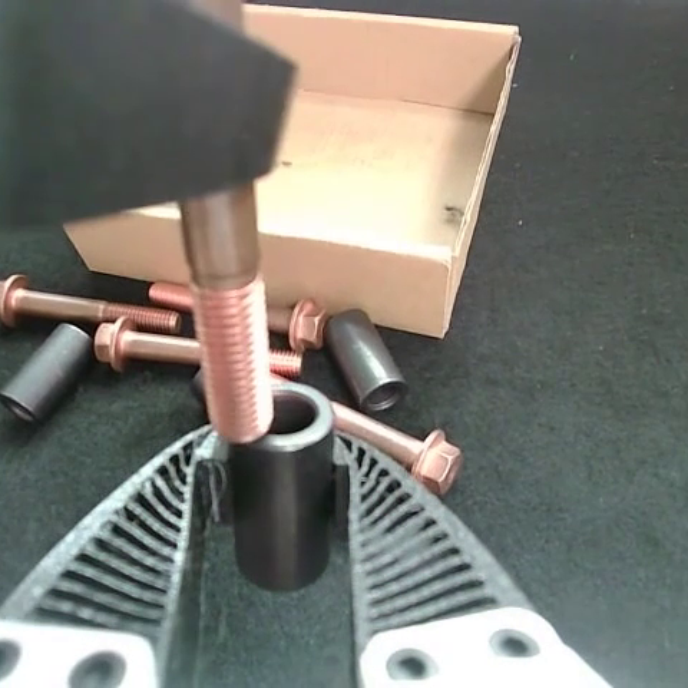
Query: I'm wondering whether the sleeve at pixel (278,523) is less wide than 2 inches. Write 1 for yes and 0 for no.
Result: 1
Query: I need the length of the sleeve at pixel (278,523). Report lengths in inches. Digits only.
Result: 1.5
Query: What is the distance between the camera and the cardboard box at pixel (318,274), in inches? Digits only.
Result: 9.1
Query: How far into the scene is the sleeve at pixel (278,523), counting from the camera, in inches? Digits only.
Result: 4.5
